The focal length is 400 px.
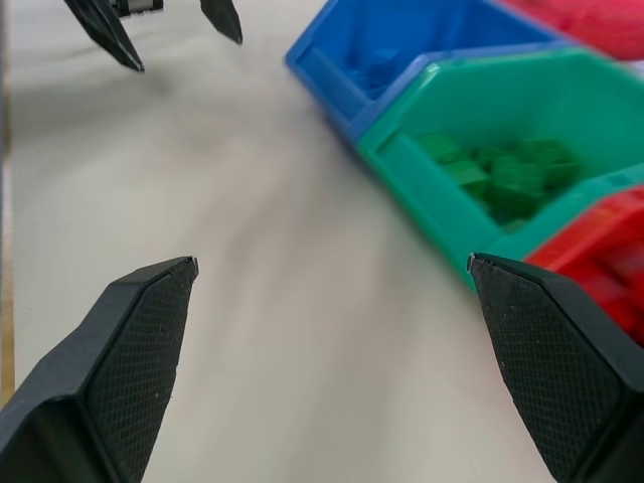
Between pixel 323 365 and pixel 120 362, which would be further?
pixel 323 365

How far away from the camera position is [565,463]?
66 mm

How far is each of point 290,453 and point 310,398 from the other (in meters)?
0.023

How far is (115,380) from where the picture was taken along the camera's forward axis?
0.198ft

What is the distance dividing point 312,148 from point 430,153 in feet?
0.303

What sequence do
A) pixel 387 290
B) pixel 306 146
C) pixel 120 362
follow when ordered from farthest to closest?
pixel 306 146 → pixel 387 290 → pixel 120 362

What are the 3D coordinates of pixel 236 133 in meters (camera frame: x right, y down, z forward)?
(-0.061, -0.082, 0.303)

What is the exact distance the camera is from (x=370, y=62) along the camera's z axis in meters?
0.328

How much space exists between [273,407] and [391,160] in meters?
0.151

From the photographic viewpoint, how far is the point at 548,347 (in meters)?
0.070

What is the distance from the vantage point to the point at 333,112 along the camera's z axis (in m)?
0.264

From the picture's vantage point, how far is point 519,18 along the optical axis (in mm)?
301

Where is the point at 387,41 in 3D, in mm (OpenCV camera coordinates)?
(59, -166, 329)

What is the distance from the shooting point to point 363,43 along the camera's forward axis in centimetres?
32.0

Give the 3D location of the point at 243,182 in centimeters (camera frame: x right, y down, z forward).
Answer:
(-4.9, -3.9, 26.7)

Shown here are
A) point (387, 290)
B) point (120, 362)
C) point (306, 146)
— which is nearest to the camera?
point (120, 362)

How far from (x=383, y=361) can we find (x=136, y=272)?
13.5 cm

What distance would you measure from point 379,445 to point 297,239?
0.118 metres

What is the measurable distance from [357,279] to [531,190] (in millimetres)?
128

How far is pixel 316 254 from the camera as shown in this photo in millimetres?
229

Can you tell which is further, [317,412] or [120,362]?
[317,412]

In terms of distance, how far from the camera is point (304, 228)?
0.241m

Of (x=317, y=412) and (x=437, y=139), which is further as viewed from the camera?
(x=437, y=139)
